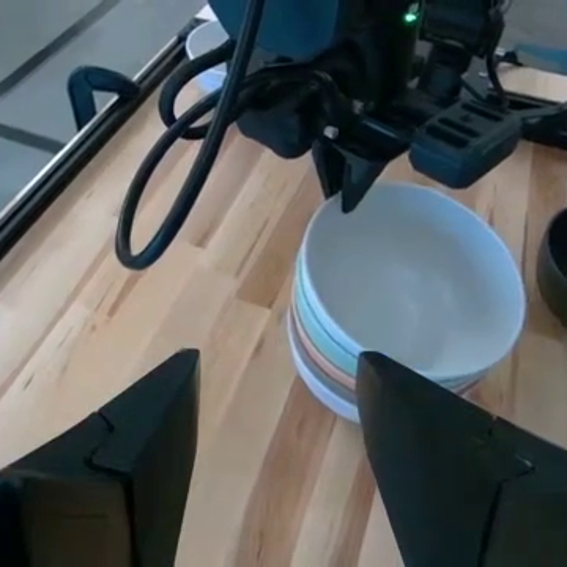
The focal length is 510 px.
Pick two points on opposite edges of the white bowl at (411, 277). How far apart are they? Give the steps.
Physical span ≈ 14.8 cm
Opposite edges: (304, 243), (523, 314)
Span in the image = √((523 - 304)² + (314 - 243)²) = 230 px
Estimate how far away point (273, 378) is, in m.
0.45
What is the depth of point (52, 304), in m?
0.49
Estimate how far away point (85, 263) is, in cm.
52.3
